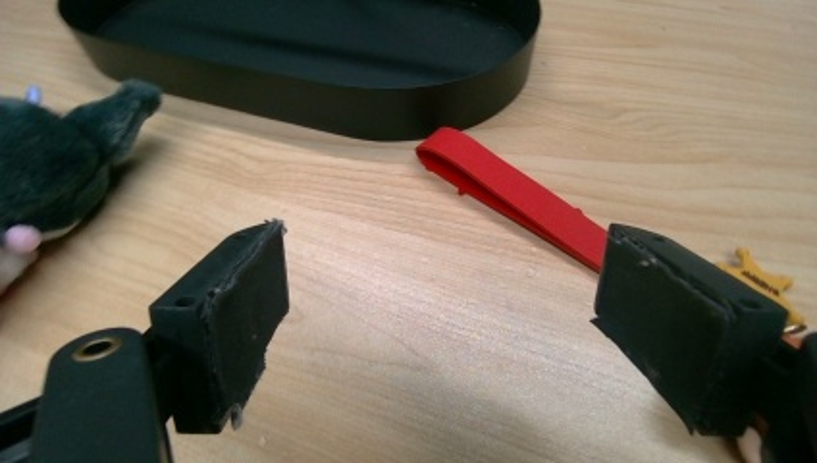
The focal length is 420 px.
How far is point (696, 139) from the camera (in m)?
0.198
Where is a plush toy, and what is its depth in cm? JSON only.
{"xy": [58, 174], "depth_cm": 15.8}
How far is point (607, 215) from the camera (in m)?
0.172
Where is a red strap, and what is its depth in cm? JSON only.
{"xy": [515, 193], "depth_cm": 16.8}
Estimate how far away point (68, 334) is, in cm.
14.8
